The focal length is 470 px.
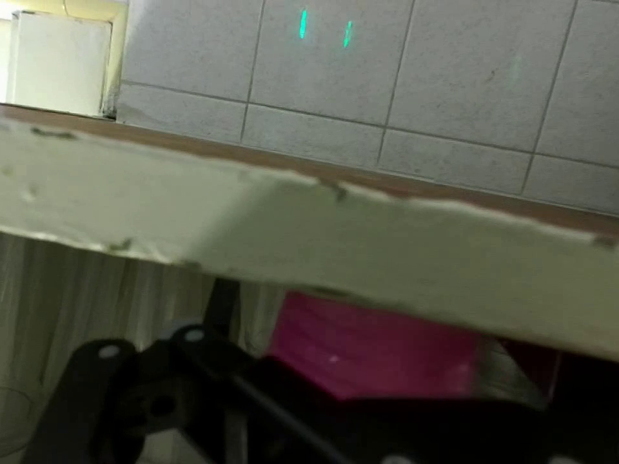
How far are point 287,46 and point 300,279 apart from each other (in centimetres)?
32.5

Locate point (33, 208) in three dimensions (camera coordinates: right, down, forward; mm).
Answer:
(-53, -4, 87)

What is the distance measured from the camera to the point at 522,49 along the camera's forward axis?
366 mm

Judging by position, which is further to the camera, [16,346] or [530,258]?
[16,346]

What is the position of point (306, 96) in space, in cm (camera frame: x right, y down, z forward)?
(-0.3, -10.8, 37.8)

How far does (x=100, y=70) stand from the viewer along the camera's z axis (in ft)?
1.298

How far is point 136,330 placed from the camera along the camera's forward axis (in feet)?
0.763

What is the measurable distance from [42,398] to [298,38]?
0.302 m

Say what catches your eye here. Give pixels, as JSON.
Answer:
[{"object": "red cup", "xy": [371, 352]}]

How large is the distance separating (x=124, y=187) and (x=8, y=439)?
0.211 m

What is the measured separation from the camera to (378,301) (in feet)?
0.284

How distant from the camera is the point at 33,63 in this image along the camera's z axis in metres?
0.399

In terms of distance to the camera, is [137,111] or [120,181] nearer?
[120,181]

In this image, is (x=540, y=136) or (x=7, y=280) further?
(x=540, y=136)

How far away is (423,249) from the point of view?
0.083 metres

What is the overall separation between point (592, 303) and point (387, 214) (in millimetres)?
37

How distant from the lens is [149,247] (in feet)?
0.286

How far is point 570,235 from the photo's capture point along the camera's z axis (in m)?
0.081
